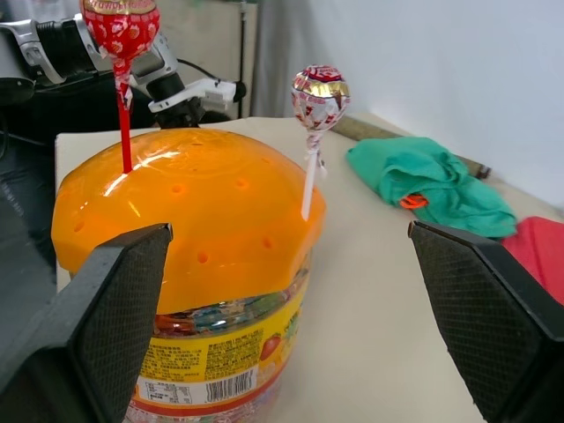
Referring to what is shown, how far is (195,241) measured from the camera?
0.469ft

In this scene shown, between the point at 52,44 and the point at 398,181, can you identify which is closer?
the point at 52,44

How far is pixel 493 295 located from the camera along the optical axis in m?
0.065

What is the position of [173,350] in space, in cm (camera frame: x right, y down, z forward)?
(-4.8, 6.7, 16.1)

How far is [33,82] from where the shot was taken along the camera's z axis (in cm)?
35.7

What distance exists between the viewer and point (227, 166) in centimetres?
17.3

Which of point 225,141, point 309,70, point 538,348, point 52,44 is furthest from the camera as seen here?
point 52,44

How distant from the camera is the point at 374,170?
0.583 meters

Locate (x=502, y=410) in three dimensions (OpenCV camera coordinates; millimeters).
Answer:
(43, 38, 63)

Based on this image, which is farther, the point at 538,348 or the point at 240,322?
the point at 240,322

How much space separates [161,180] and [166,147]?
0.102 ft

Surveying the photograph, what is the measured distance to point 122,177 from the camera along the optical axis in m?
0.162

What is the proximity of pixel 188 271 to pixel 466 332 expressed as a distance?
0.101 metres

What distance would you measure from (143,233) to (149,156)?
9.7 centimetres

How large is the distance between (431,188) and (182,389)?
48.2 centimetres

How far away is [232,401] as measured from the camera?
0.647 ft

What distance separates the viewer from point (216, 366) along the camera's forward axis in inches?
6.78

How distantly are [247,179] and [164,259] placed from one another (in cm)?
7.9

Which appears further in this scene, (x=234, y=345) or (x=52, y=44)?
(x=52, y=44)

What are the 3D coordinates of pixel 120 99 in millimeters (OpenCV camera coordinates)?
(-66, -46, 147)

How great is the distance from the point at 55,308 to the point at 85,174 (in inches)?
5.17

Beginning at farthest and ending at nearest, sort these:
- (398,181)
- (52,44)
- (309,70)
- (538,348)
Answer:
(398,181)
(52,44)
(309,70)
(538,348)

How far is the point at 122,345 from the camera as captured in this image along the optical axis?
0.222 feet
